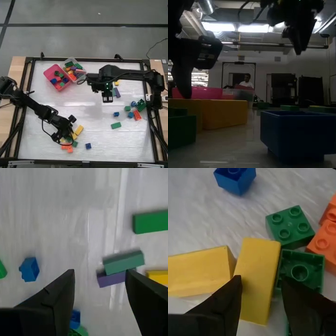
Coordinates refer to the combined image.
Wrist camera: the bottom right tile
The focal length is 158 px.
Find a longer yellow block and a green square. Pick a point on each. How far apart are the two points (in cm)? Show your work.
Longer yellow block: pixel (193, 271), depth ≈ 11.9 cm
Green square: pixel (290, 225), depth ≈ 13.0 cm
Offset across the image ≈ 8.5 cm
Depth offset = 13.0 - 11.9 = 1.1 cm
Total distance = √(offset across the image² + depth offset²) = √(8.5² + 1.1²) = 8.6 cm
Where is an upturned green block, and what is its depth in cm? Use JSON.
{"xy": [299, 273], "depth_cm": 11.7}
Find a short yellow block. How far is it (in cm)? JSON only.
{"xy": [255, 277], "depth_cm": 11.0}
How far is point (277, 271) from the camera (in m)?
0.114
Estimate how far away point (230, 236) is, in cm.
16.1
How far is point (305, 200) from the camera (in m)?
0.162
